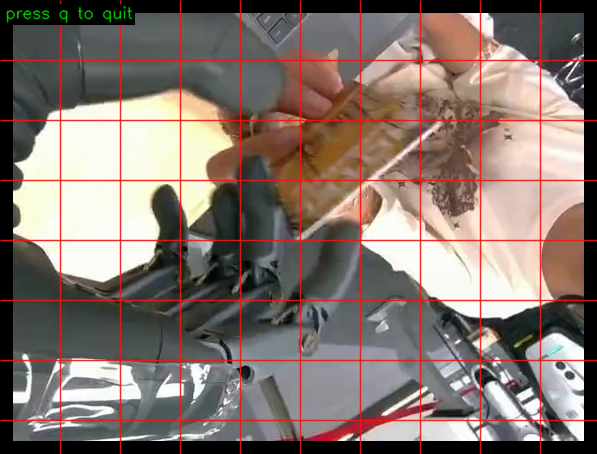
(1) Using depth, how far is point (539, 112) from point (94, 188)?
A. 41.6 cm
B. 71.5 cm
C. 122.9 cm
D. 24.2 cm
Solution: B
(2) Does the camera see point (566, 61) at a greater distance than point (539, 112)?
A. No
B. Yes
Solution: B
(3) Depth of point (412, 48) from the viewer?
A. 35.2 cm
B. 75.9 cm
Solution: B
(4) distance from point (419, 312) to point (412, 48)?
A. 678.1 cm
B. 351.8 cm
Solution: B
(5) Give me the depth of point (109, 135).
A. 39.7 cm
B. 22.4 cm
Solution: A
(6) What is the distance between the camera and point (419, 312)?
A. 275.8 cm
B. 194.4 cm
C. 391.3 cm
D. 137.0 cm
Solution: C
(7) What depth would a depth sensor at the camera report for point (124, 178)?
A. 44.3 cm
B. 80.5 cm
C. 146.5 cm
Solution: A
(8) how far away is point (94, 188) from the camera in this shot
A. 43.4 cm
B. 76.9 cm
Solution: A
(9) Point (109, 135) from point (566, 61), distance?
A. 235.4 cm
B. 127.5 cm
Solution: A
